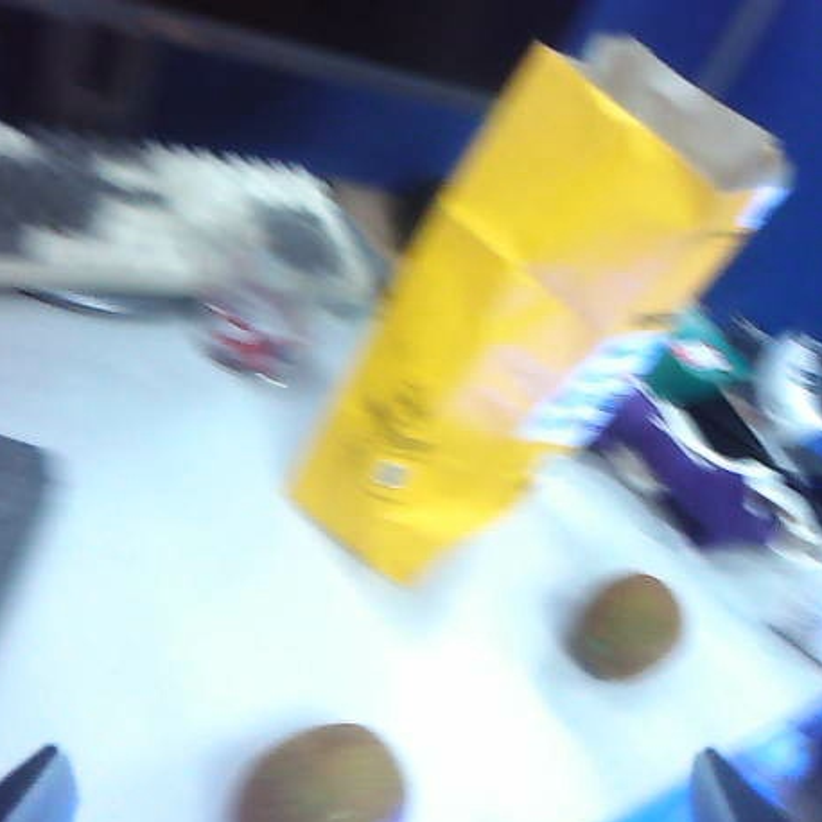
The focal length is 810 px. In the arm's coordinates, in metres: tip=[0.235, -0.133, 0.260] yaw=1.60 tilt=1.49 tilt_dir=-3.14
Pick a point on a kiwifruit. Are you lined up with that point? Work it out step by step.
Kiwifruit: pixel (621, 625)
Going straight down, the gripper lands: below the picture
Gap right in the picture ≈ 0.181 m
Gap up in the picture ≈ 0.260 m
Picture right, in the arm's axes = (cos(yaw), sin(yaw)) = (cos(1.60), sin(1.60)) = (-0.029, 1.000)
Picture up, in the arm's axes = (-sin(yaw), cos(yaw)) = (-1.000, -0.029)
Move = gap right * picture right + gap up * picture up = 0.181 * (-0.029, 1.000) + 0.260 * (-1.000, -0.029) = (-0.265, 0.173) m
New position = tip + move = (0.235, -0.133) + (-0.265, 0.173) = (-0.030, 0.040) m
Distance to move = sqrt((-0.265)^2 + 0.173^2) = 0.316 m
Lined up (within 0.02 m)? 0.316 >= 0.02, so no
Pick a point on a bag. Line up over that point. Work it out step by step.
Bag: pixel (532, 306)
Going straight down, the gripper lands: below the picture
Gap right in the picture ≈ 0.060 m
Gap up in the picture ≈ 0.269 m
Picture right, in the arm's axes = (cos(yaw), sin(yaw)) = (cos(1.60), sin(1.60)) = (-0.029, 1.000)
Picture up, in the arm's axes = (-sin(yaw), cos(yaw)) = (-1.000, -0.029)
Move = gap right * picture right + gap up * picture up = 0.060 * (-0.029, 1.000) + 0.269 * (-1.000, -0.029) = (-0.271, 0.052) m
New position = tip + move = (0.235, -0.133) + (-0.271, 0.052) = (-0.036, -0.081) m
Distance to move = sqrt((-0.271)^2 + 0.052^2) = 0.276 m
Lined up before the move (within 0.02 m)? 0.276 >= 0.02, so no
